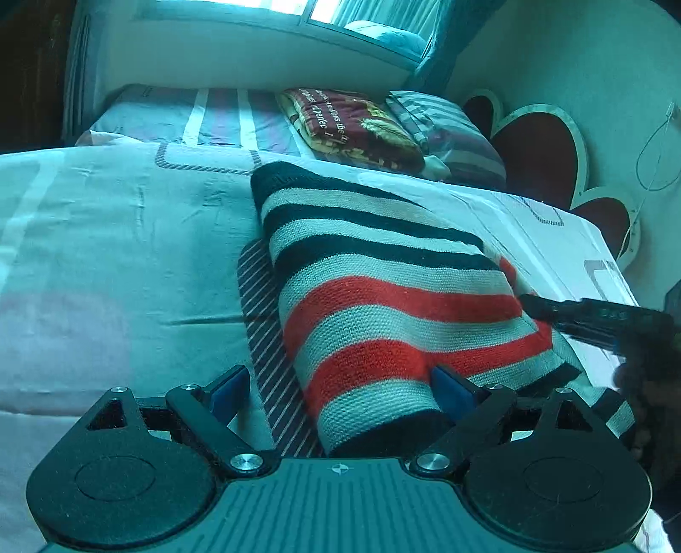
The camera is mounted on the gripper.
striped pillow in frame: Yes.
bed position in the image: 107,255
